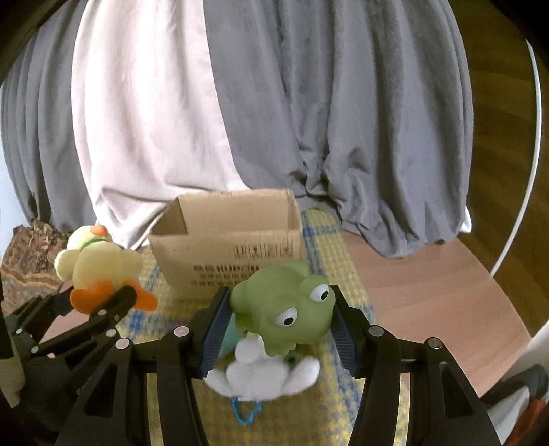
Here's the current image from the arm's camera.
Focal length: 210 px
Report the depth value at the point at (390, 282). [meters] About 0.396m
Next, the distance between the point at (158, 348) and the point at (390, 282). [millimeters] About 443mm
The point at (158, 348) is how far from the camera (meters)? About 0.065m
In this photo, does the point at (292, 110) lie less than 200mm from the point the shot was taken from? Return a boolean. False
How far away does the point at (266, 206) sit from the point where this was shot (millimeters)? About 415mm
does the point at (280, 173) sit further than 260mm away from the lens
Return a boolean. True
